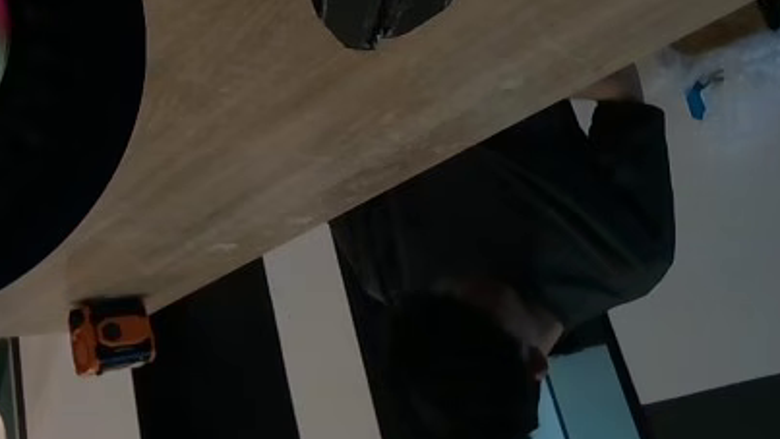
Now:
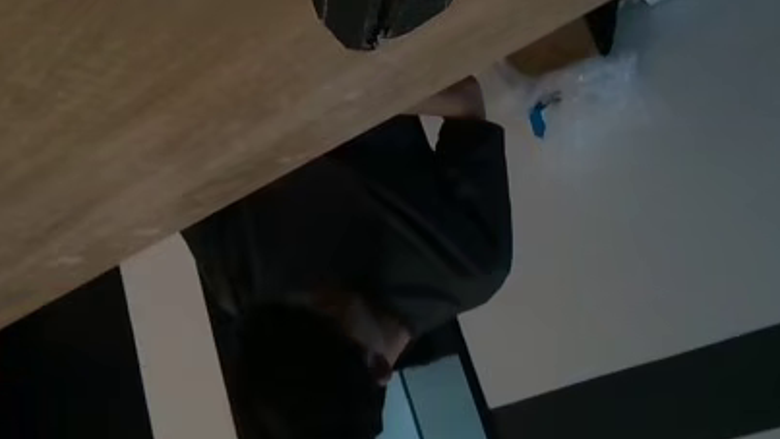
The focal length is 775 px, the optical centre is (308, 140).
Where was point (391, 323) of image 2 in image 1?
[545, 315]
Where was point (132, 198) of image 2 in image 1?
[287, 187]
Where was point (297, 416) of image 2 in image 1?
[447, 406]
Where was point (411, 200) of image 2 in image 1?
[565, 188]
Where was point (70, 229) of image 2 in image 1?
[228, 217]
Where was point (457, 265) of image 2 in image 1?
[614, 256]
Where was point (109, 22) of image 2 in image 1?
[276, 19]
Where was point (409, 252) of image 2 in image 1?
[563, 242]
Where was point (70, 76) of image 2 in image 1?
[236, 72]
